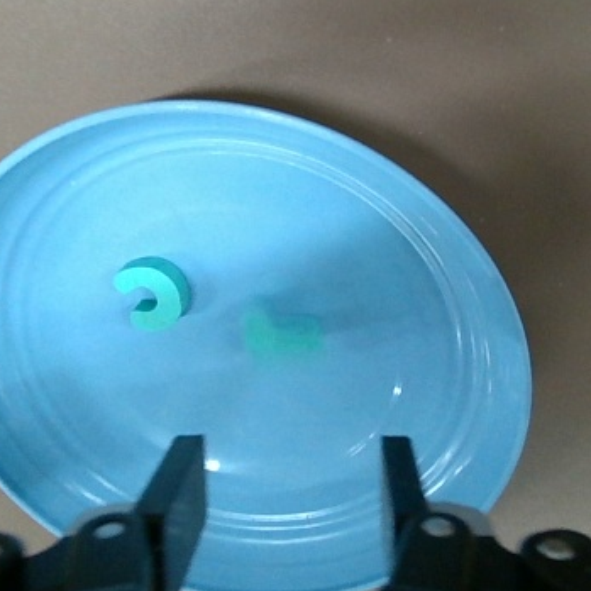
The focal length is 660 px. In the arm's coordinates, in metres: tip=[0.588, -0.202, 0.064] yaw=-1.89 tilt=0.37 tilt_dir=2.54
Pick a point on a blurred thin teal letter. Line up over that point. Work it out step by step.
Blurred thin teal letter: at (280, 336)
Spot straight below the gripper: (320, 327)
Error right in the picture ≈ -0.013 m
Error up in the picture ≈ -0.004 m
Picture right, in the arm's axes = (cos(yaw), sin(yaw)) = (cos(-1.89), sin(-1.89)) = (-0.314, -0.949)
Picture up, in the arm's axes = (-sin(yaw), cos(yaw)) = (0.949, -0.314)
Move = error right · picture right + error up · picture up = -0.013 · (-0.314, -0.949) + (-0.004) · (0.949, -0.314) = (0.000, 0.014) m
Goal = tip + move = (0.588, -0.202) + (0.000, 0.014) = (0.588, -0.188) m
Distance to move = √(0.000² + 0.014²) = 0.014 m
Lined up already (within 0.02 m)? 0.014 < 0.02, so yes
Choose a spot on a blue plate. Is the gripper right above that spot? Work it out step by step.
Blue plate: at (7, 249)
Spot straight below the gripper: (320, 327)
Error right in the picture ≈ -0.100 m
Error up in the picture ≈ 0.030 m
Picture right, in the arm's axes = (cos(yaw), sin(yaw)) = (cos(-1.89), sin(-1.89)) = (-0.314, -0.949)
Picture up, in the arm's axes = (-sin(yaw), cos(yaw)) = (0.949, -0.314)
Move = error right · picture right + error up · picture up = -0.100 · (-0.314, -0.949) + 0.030 · (0.949, -0.314) = (0.060, 0.085) m
Goal = tip + move = (0.588, -0.202) + (0.060, 0.085) = (0.648, -0.117) m
Distance to move = √(0.060² + 0.085²) = 0.104 m
Lined up (within 0.02 m)? 0.104 ≥ 0.02, so no
